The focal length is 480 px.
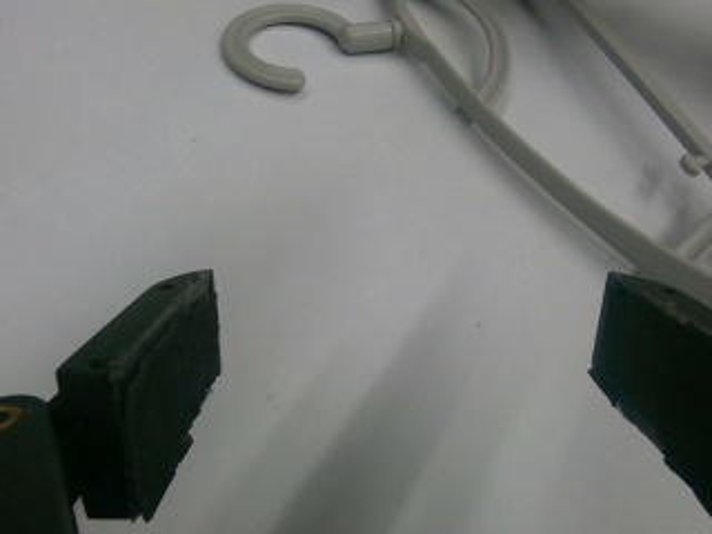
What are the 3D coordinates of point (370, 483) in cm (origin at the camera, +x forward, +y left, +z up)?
(13.5, -0.4, -6.1)

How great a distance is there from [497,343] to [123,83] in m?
0.18

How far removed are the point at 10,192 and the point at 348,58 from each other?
6.12 inches

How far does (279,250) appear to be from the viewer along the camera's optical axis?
171 millimetres

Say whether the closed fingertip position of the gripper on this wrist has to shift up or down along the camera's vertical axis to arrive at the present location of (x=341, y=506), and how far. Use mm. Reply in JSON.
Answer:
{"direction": "down", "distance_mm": 57}

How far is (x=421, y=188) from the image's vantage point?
0.20 meters

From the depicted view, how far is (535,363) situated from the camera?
0.537ft

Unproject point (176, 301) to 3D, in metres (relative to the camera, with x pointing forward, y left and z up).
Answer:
(0.084, 0.031, -0.006)

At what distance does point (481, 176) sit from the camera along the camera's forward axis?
20.9cm

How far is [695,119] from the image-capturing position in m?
0.26

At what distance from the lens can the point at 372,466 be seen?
0.450ft

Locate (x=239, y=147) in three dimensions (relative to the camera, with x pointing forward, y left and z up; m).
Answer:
(0.194, 0.047, 0.048)

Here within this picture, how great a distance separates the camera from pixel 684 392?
0.242 ft

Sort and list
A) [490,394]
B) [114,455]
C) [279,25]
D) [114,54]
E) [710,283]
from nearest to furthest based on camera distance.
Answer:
1. [114,455]
2. [490,394]
3. [710,283]
4. [114,54]
5. [279,25]

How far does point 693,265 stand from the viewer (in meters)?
0.19

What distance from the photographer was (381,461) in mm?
138

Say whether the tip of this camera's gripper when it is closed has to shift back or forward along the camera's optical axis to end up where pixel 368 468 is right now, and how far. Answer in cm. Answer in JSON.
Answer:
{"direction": "forward", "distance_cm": 2.3}

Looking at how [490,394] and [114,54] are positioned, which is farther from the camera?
[114,54]

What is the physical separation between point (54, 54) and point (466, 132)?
18.2 centimetres

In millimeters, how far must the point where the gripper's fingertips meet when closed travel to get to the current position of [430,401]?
52

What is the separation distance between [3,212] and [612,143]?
10.27 inches

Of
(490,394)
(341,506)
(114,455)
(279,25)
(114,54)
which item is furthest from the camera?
(279,25)

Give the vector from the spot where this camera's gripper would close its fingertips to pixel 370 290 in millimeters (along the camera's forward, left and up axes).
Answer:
(55, 7, -1)

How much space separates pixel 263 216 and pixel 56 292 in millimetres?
70

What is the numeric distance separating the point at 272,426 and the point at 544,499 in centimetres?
8.2

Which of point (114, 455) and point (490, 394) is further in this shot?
point (490, 394)

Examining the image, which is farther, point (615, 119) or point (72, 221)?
point (615, 119)
